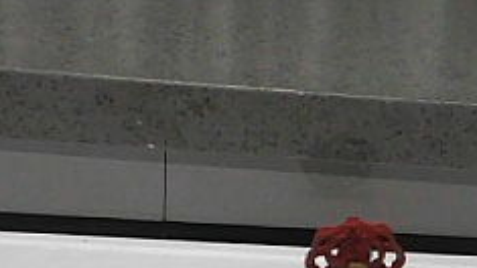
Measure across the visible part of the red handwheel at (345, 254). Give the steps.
Actual span ≈ 5.2 cm
Edges: (307, 256), (404, 252)
Span in pixels = √((404 − 307)² + (256 − 252)²) = 97 px
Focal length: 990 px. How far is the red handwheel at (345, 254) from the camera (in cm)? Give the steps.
Distance = focal length × actual span ÷ span in pixels = 990 × 5.2 ÷ 97 = 53.1 cm
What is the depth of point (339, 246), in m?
0.528
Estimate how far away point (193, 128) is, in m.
0.559
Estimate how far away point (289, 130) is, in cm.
56.1
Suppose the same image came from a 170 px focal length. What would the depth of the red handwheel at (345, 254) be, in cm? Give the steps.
Distance = focal length × actual span ÷ span in pixels = 170 × 5.2 ÷ 97 = 9.1 cm
